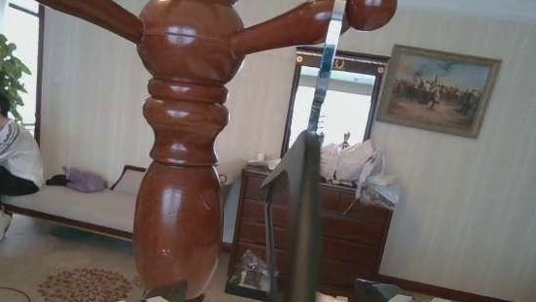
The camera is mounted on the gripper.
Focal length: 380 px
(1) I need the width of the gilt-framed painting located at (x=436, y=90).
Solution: Just about 0.82 m.
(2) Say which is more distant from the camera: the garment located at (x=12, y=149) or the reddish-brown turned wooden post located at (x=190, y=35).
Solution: The garment is farther.
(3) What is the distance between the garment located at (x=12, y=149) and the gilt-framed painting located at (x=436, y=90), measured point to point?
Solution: 3.36 m or so.
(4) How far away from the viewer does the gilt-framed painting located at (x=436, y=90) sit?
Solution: That's 3.04 m.
